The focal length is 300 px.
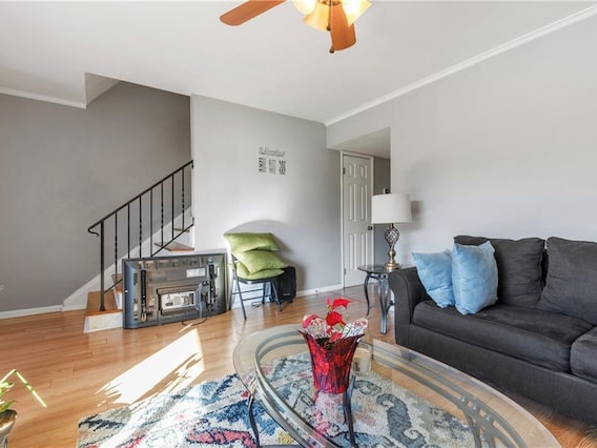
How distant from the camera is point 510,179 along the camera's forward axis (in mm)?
2503

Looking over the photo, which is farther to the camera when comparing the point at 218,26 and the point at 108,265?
the point at 108,265

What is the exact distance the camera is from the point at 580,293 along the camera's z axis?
1.77m

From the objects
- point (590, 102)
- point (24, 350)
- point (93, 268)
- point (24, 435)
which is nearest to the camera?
point (24, 435)

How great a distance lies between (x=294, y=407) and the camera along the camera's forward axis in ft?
3.90

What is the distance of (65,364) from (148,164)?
9.19 ft

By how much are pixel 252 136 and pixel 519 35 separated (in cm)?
279

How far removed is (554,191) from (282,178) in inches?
113

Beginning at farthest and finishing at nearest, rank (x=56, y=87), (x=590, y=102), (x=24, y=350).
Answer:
(x=56, y=87), (x=24, y=350), (x=590, y=102)

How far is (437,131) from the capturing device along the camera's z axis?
3.01 meters

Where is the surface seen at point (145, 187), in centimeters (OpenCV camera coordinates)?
(-216, -51, 425)

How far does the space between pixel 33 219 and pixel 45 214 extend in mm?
130

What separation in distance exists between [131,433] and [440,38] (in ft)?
10.9

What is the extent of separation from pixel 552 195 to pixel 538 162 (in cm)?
27

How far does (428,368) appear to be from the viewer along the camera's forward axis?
1.42 metres

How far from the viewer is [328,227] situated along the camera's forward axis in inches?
179

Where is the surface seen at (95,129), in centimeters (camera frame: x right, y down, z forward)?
(-261, -121, 387)

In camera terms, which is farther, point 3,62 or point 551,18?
point 3,62

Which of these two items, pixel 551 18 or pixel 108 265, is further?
pixel 108 265

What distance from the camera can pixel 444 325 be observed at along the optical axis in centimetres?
202

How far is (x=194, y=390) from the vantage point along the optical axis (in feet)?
6.14

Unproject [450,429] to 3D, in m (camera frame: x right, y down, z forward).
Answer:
(0.58, 0.78, 1.15)

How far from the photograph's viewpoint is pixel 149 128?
4296 mm
